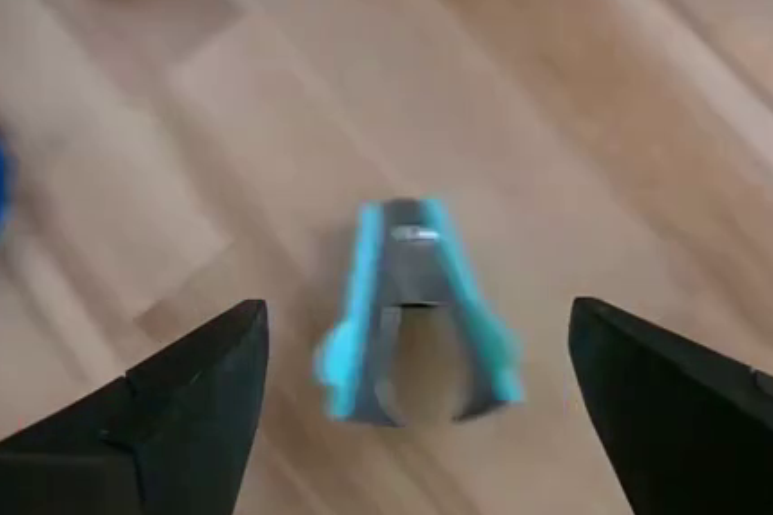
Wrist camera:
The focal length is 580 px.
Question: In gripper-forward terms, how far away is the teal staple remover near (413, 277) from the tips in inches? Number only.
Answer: 1.0

